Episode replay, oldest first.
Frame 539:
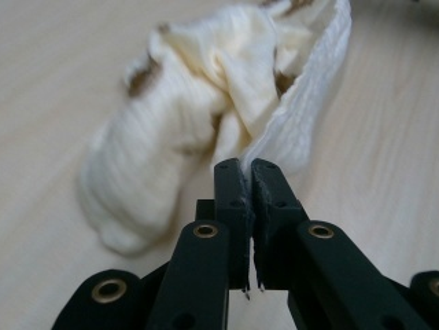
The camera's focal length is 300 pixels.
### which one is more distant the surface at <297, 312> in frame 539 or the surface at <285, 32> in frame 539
The surface at <285, 32> in frame 539.

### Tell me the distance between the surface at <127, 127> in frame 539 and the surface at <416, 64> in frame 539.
Approximately 25.6 cm.

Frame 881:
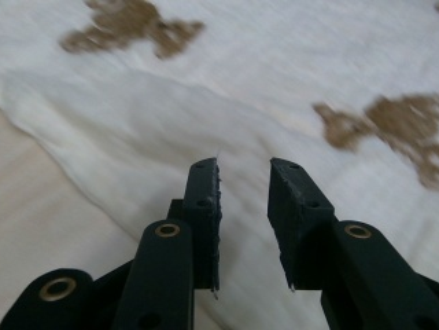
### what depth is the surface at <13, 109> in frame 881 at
Approximately 15.2 cm.

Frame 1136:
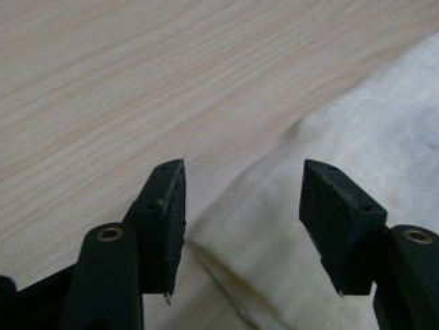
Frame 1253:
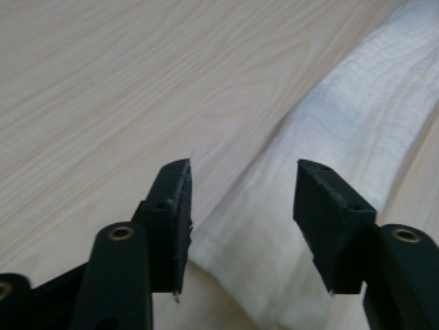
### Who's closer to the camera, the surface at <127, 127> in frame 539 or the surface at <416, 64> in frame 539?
The surface at <127, 127> in frame 539.

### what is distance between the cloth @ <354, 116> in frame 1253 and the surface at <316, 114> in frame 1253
Approximately 2.6 cm.

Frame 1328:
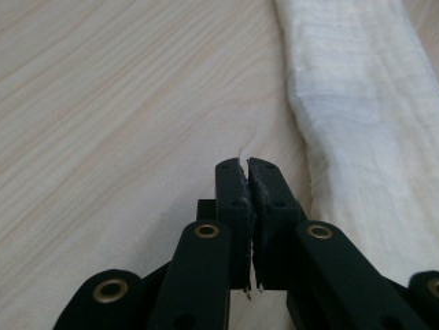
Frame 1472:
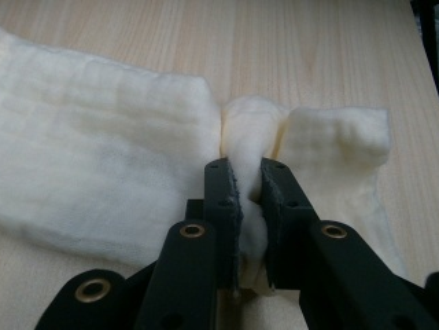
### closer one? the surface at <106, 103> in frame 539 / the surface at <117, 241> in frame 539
The surface at <117, 241> in frame 539.

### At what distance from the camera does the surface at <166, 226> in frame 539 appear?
Approximately 13.7 cm.

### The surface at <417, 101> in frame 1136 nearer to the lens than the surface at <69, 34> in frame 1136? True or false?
True.

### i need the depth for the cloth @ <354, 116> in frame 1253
Approximately 18.9 cm.

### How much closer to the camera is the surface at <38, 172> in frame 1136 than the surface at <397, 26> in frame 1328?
4.4 cm.

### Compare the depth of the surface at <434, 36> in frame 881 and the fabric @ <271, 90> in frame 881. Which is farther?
The surface at <434, 36> in frame 881.

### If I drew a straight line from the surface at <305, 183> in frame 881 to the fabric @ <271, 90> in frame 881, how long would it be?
Approximately 9.4 cm.

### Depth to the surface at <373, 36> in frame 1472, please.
Approximately 16.5 cm.

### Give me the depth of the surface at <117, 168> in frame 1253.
Approximately 18.7 cm.

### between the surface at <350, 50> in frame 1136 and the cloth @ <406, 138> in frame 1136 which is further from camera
The surface at <350, 50> in frame 1136.

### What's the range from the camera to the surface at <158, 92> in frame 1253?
Approximately 22.3 cm.

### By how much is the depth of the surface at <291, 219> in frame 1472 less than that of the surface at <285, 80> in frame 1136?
9.9 cm.

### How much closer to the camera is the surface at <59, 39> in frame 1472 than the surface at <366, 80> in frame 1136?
3.0 cm.

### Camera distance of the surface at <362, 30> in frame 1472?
Approximately 16.6 cm.

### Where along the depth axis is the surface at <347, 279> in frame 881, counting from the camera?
Approximately 6.1 cm.

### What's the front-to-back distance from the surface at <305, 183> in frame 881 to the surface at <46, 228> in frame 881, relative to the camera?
Approximately 4.0 cm.

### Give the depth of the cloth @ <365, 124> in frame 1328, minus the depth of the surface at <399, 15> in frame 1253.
-9.4 cm.

